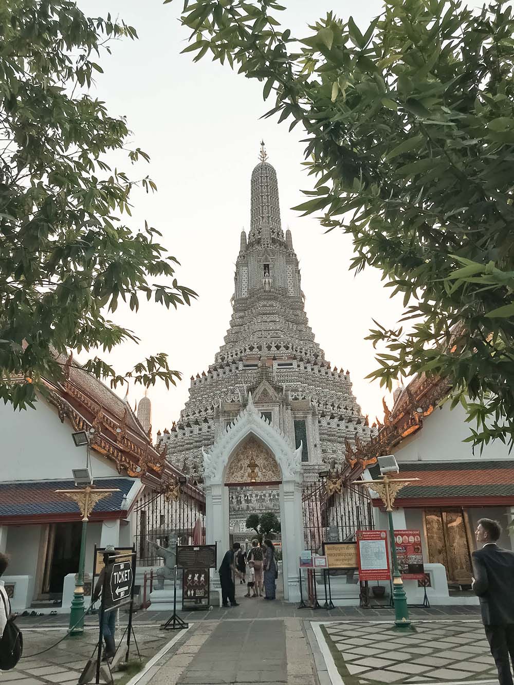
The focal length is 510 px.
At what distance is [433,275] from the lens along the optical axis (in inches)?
148

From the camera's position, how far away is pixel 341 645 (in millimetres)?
6957

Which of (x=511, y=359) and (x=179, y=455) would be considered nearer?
(x=511, y=359)

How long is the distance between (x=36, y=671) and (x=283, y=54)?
23.2ft

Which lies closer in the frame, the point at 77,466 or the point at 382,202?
the point at 382,202

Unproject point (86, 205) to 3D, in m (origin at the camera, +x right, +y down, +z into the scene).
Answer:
(-1.95, -1.56, 5.78)

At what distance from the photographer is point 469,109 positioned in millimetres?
3574

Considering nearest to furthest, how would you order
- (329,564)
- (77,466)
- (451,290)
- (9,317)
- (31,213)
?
1. (451,290)
2. (9,317)
3. (31,213)
4. (329,564)
5. (77,466)

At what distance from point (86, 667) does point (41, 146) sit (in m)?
5.94

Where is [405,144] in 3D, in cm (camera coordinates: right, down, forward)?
(81, -108, 276)

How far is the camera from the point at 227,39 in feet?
11.6

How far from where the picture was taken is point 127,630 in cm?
678

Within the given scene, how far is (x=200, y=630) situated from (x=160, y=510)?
31.0 ft

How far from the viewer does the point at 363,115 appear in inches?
127

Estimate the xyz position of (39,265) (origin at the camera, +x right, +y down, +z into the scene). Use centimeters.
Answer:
(-258, -91, 602)

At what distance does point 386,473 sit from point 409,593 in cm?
338

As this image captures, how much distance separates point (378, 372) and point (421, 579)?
8.77 m

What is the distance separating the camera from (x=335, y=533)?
13039mm

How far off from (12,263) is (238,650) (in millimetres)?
5665

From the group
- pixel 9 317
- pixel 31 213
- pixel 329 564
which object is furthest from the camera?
pixel 329 564

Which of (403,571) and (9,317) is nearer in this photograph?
(9,317)

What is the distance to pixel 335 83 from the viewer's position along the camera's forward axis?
115 inches

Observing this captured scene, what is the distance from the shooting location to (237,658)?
633 centimetres
